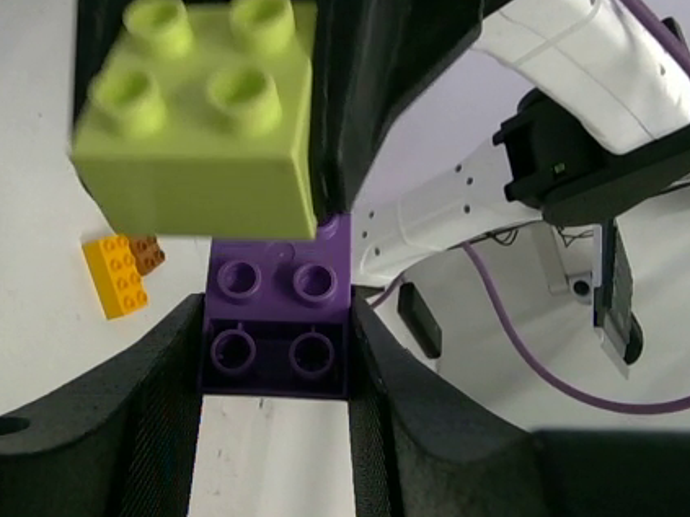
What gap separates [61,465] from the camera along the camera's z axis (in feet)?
0.20

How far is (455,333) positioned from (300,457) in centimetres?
65.4

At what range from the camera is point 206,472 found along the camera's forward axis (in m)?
0.56

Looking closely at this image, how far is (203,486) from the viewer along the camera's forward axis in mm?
551

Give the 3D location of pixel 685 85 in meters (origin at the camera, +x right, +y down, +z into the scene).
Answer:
(0.199, -0.101, 0.380)

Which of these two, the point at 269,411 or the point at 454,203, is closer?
the point at 454,203

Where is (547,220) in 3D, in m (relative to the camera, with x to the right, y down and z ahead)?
(0.146, -0.028, 0.472)

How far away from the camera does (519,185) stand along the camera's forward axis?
18.11 inches

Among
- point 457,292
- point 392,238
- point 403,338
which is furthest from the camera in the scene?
point 457,292

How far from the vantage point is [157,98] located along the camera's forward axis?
79 mm

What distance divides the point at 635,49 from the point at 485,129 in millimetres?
531

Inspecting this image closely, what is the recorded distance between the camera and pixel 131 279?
0.51m

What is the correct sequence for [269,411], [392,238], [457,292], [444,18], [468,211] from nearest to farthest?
[444,18] < [468,211] < [392,238] < [269,411] < [457,292]

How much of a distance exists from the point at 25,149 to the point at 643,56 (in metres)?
0.42

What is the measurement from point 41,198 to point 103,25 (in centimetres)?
42.5

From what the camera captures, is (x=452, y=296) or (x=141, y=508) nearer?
(x=141, y=508)

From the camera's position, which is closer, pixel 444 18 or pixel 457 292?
pixel 444 18

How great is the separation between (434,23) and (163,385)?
3.39 inches

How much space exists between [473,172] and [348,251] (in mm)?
377

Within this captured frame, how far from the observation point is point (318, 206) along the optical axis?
86mm

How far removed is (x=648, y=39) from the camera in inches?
13.65

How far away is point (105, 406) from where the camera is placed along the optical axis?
0.272 ft

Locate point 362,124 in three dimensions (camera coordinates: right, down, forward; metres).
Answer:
(0.002, -0.019, 0.090)
